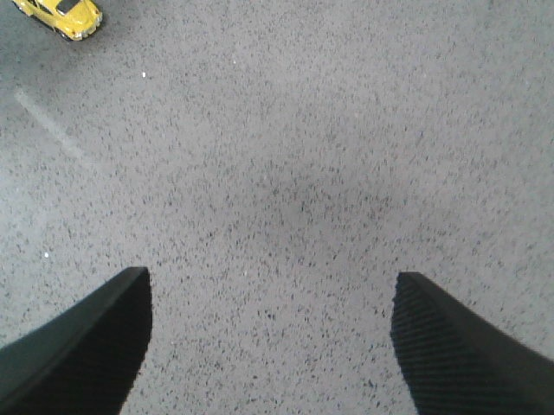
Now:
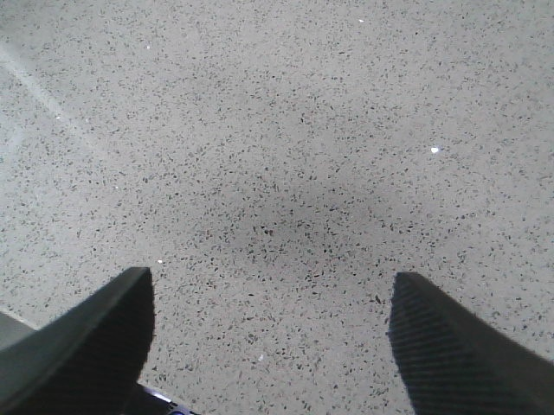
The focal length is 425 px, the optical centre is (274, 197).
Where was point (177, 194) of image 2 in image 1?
[188, 278]
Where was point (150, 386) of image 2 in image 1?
out of view
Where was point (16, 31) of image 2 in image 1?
[41, 116]
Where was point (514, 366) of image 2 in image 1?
on the gripper
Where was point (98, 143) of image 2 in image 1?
[116, 228]
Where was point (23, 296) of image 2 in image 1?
hidden
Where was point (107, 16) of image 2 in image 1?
[126, 104]
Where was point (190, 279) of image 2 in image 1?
[200, 362]
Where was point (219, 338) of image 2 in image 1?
out of view
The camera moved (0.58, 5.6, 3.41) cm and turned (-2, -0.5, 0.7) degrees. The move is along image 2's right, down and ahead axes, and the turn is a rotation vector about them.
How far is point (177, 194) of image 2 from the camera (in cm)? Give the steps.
In image 1: (188, 278)
Lens distortion: small
Corrected for the turn = (188, 278) rotated by (2, 0.5, -0.7) degrees = (193, 264)
Disparity in y = 264 - 194 = 70 px
Pixels from centre = 264 - 197 = 67 px
Depth = (focal length * move down - pixels from centre * move ahead) / disparity = (425 * 5.6 - 67 * 3.41) / 70 = (2380 - 228.47) / 70 = 2151.53 / 70 = 30.7 cm
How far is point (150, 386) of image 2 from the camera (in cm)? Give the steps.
In image 1: out of view, so can't triangulate
Depth: about 26.5 cm
